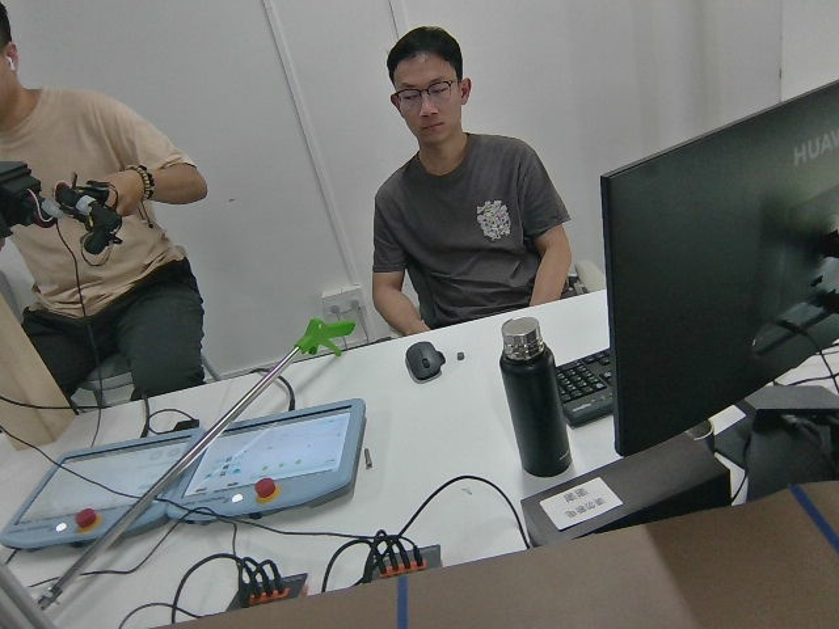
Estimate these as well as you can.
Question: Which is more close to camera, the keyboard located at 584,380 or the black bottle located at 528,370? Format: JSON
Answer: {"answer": "black bottle"}

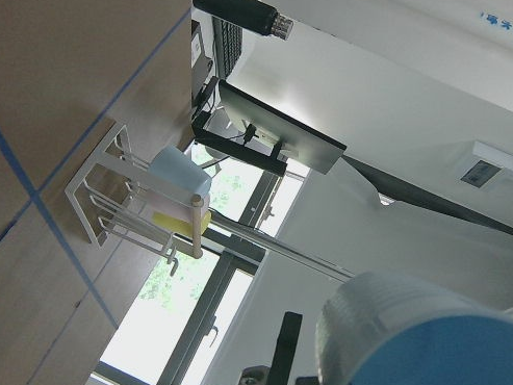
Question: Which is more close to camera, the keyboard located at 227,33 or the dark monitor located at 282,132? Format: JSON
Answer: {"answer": "dark monitor"}

